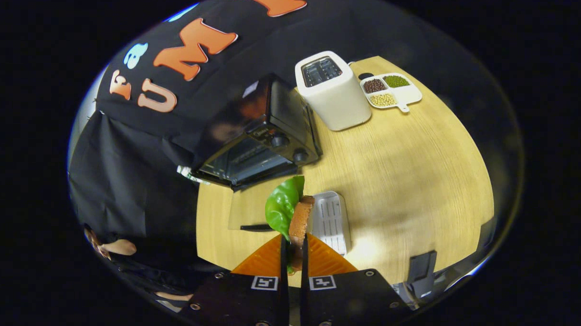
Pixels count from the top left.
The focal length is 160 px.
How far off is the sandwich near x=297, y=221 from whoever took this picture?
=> 0.129 m
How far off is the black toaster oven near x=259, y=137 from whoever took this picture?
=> 0.278 m
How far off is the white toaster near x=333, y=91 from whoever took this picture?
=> 0.256 m
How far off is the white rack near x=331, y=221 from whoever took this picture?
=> 0.286 m
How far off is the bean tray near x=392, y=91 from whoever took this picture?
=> 0.315 m
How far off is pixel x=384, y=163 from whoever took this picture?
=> 0.293 m
